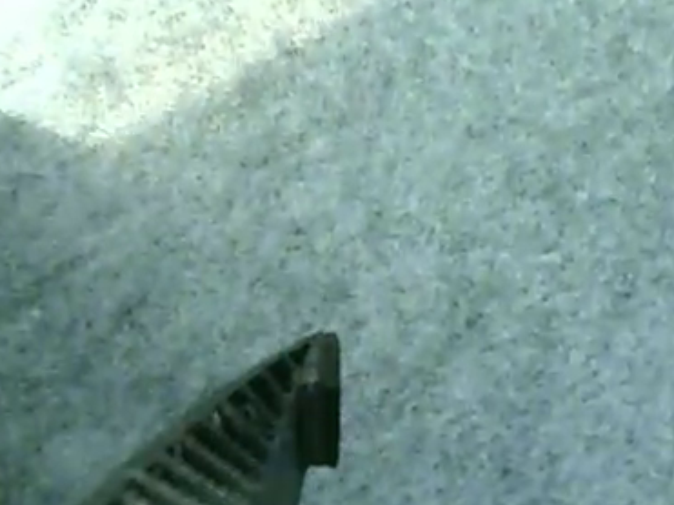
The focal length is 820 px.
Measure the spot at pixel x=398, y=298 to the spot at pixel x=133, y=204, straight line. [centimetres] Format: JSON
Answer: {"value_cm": 5.9}
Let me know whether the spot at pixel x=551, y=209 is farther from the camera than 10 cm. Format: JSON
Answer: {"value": true}
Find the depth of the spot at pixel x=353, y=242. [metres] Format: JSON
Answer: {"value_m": 0.157}
